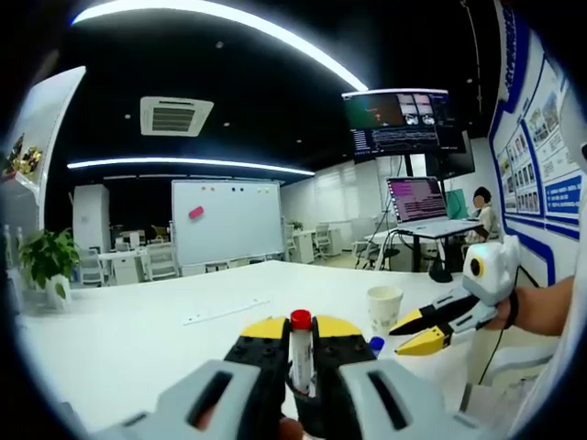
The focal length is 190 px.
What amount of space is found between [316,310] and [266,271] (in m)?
0.583

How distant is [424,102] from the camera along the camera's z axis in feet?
2.201

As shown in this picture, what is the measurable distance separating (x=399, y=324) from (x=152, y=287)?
3.281 ft

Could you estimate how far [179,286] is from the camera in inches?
29.59

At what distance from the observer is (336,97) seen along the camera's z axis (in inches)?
95.26

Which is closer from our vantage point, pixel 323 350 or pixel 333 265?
pixel 323 350

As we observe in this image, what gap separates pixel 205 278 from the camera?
912 millimetres

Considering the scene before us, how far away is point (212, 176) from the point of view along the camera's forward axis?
504.4 cm

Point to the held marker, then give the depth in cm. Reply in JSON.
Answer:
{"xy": [299, 321], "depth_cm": 10.2}

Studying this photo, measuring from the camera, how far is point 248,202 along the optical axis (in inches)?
57.83

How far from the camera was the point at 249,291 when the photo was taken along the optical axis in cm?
69.7

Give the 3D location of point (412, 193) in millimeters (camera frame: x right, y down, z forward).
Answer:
(535, -142, 807)

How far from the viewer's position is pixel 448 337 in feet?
0.471

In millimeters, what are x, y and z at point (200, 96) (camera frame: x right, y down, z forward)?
(-1275, -1611, 1814)

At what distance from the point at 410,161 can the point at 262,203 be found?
113.7 centimetres

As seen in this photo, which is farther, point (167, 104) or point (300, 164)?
point (300, 164)

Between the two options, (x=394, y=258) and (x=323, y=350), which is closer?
(x=323, y=350)

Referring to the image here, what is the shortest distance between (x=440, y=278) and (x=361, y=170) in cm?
493.3

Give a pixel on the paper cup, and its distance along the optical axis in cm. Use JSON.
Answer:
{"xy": [383, 308], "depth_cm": 30.4}
